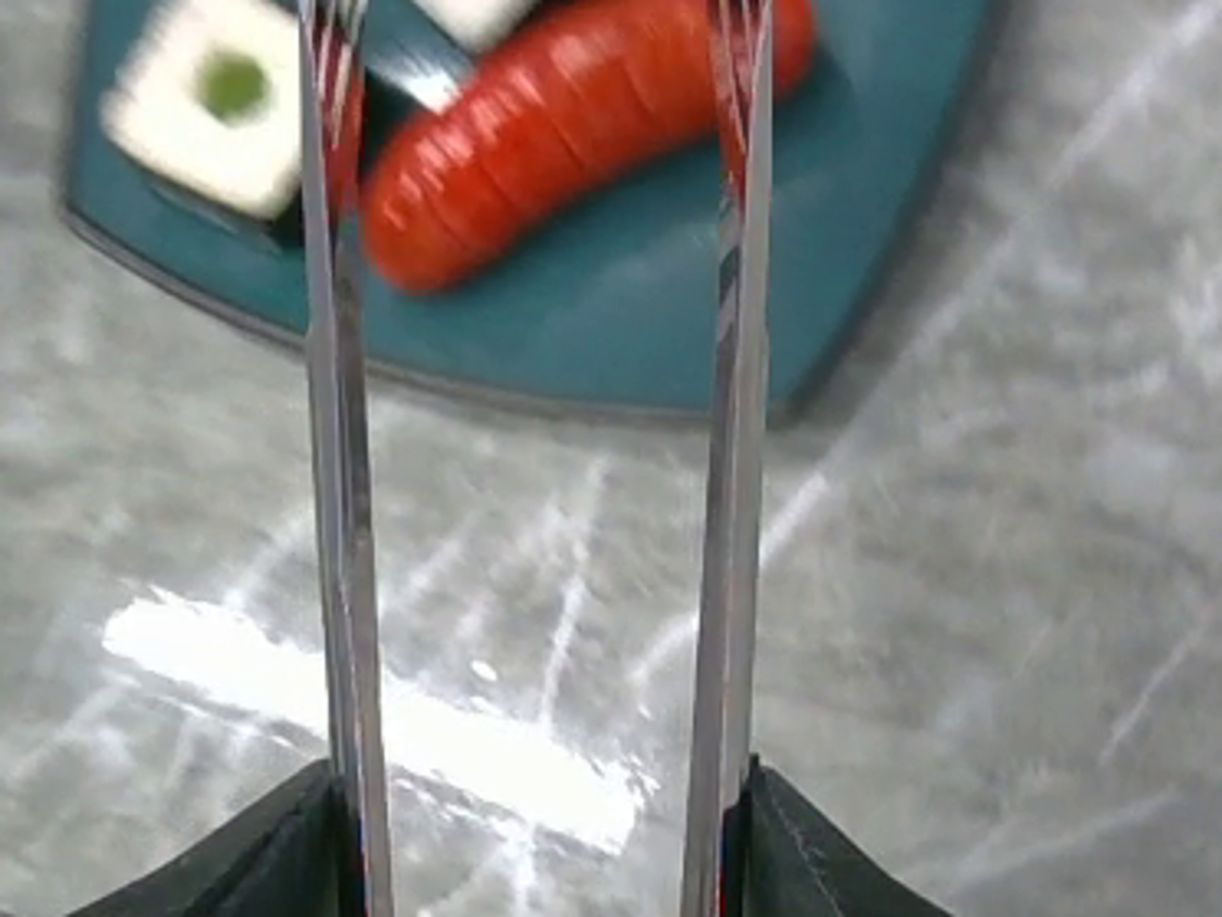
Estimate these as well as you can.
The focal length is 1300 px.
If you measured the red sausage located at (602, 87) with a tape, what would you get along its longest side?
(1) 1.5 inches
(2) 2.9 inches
(2)

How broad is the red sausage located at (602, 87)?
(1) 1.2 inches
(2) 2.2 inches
(1)

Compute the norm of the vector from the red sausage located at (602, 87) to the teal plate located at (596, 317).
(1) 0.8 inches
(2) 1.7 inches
(2)

